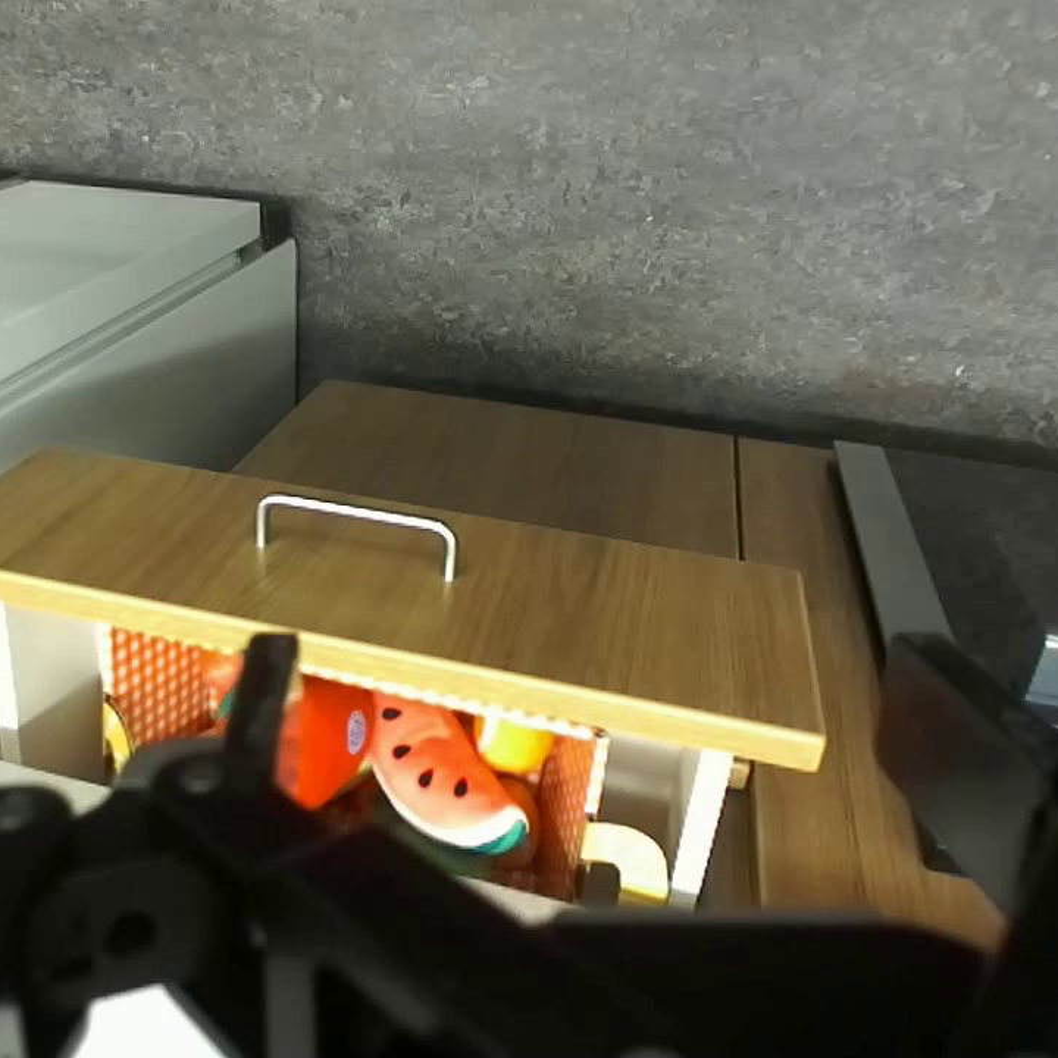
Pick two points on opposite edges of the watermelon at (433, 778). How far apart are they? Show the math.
Physical size ≈ 5.1 cm
Edge pixels: (394, 806), (475, 750)
Size in the image = sqrt((475 - 394)^2 + (806 - 750)^2) = 98 px
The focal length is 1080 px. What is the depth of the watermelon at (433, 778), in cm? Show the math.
Distance from the camera = focal length * physical size / size in the image = 1080 * 5.1 / 98 = 56.2 cm
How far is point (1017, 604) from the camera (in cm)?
74.8
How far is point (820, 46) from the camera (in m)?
1.051
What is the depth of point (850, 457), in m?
1.006
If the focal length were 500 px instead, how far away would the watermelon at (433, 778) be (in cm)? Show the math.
Distance from the camera = focal length * physical size / size in the image = 500 * 5.1 / 98 = 26.0 cm
